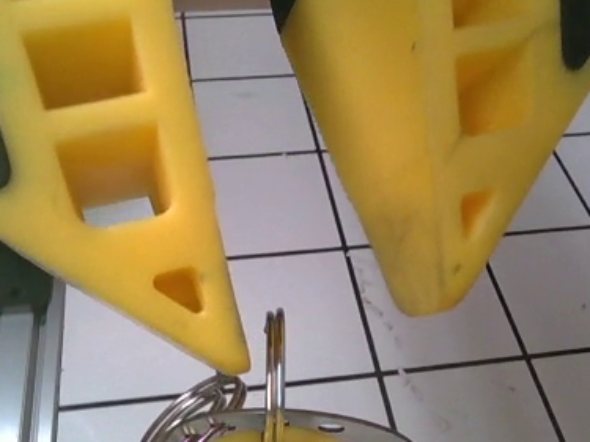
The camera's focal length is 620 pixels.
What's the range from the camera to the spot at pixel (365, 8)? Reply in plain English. The spot at pixel (365, 8) sits 85 millimetres from the camera.
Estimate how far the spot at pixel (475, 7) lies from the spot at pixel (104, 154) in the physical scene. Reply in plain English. The Euclidean distance from the spot at pixel (104, 154) to the spot at pixel (475, 7) measures 51 millimetres.
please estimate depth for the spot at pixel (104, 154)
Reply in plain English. The distance from the camera to the spot at pixel (104, 154) comes out to 69 millimetres.
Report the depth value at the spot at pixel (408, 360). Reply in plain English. The spot at pixel (408, 360) is at a depth of 402 millimetres.
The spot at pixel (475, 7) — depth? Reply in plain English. The z-distance from the camera to the spot at pixel (475, 7) is 83 millimetres.
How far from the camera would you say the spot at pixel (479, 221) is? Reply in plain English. Along the camera's viewing axis, the spot at pixel (479, 221) is 82 millimetres out.
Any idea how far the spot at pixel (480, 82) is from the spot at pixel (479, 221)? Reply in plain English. In the real scene, the spot at pixel (480, 82) and the spot at pixel (479, 221) are separated by 19 millimetres, point to point.
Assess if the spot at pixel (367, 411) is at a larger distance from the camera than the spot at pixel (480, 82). Yes.
